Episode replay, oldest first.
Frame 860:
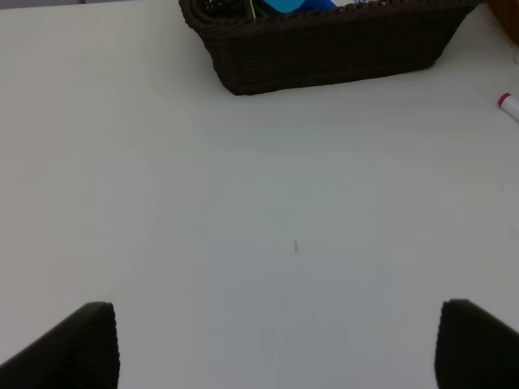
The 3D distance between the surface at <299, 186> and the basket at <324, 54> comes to 0.140 m.
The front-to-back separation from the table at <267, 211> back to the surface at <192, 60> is 0.123 m.
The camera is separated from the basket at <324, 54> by 0.495 m.
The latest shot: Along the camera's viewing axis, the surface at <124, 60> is 0.573 m out.
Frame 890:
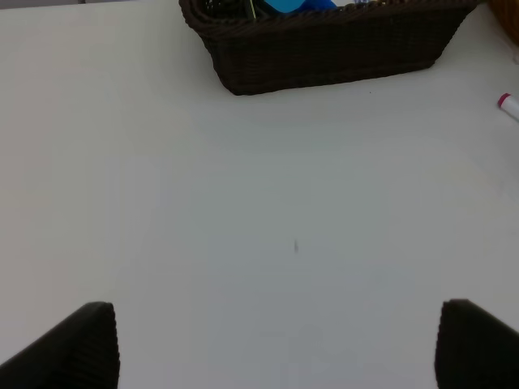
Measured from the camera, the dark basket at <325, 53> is 0.494 m away.
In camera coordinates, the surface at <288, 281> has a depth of 0.408 m.
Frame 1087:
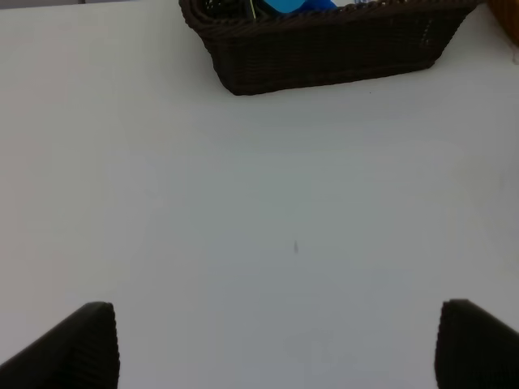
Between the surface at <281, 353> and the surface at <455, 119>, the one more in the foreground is the surface at <281, 353>.
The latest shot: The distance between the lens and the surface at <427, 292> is 0.402 m.
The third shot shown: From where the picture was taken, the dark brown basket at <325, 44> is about 0.482 m away.
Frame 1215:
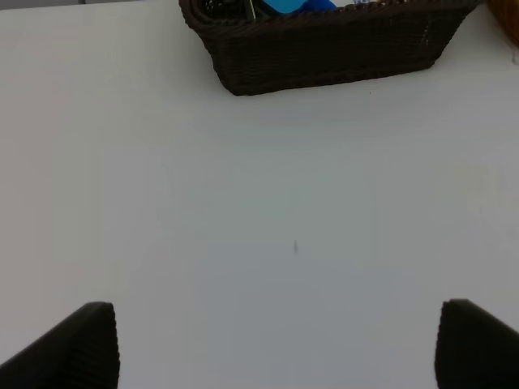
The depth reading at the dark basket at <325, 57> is 0.499 m.
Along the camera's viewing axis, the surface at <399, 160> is 0.485 m out.
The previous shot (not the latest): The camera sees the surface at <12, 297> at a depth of 0.405 m.
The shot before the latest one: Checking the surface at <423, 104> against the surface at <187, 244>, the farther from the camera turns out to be the surface at <423, 104>.
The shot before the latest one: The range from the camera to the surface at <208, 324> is 0.388 m.
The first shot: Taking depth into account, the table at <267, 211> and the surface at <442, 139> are 0.197 m apart.
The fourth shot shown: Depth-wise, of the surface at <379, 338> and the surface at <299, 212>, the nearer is the surface at <379, 338>.
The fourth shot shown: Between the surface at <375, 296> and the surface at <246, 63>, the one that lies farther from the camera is the surface at <246, 63>.
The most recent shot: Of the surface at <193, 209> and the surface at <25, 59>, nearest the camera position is the surface at <193, 209>.
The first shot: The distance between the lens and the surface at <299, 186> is 0.466 m.
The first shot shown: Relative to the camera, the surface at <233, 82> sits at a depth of 0.516 m.
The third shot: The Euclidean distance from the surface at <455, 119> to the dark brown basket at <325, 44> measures 0.159 m.
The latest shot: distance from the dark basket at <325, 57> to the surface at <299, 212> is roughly 0.166 m
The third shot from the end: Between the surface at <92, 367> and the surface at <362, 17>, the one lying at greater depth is the surface at <362, 17>.
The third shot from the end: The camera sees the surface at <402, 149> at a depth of 0.492 m.
